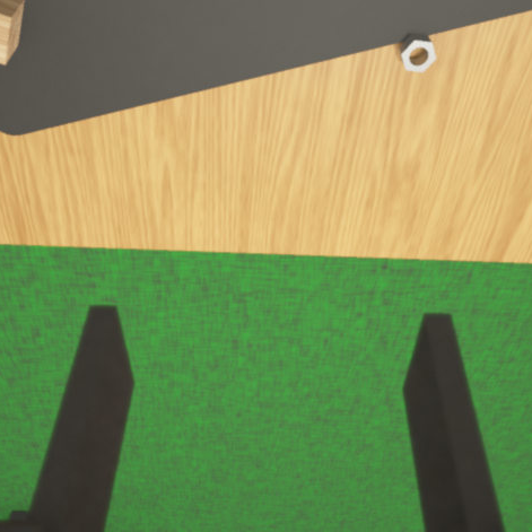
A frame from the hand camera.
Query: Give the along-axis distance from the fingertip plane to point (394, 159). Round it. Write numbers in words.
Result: twelve inches
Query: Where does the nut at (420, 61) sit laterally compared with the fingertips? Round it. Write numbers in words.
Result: right four inches
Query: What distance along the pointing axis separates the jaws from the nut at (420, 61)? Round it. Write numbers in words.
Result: twelve inches
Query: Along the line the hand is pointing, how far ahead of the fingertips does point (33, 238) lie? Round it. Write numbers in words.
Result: twelve inches
